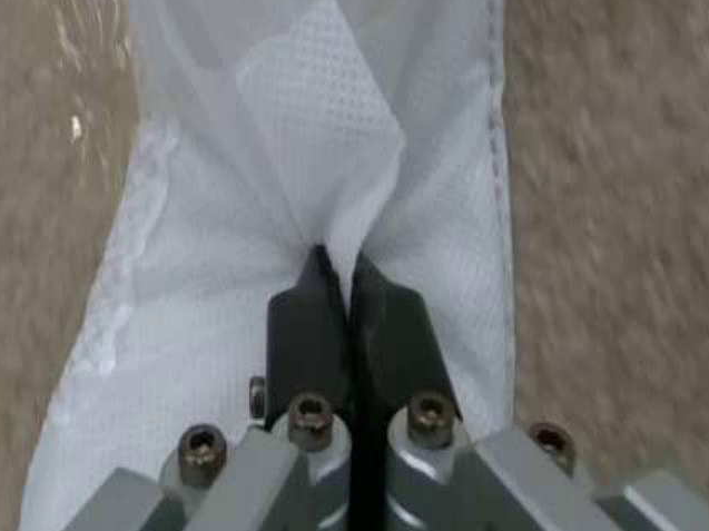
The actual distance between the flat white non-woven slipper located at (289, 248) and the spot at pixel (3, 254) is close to 8 centimetres.
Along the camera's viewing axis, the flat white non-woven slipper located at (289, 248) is 14 centimetres out.
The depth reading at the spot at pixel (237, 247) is 14 centimetres.
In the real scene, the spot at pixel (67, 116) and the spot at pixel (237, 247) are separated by 6 centimetres, point to point.
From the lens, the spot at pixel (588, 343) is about 12 centimetres away.
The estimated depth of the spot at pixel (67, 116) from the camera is 14 centimetres.
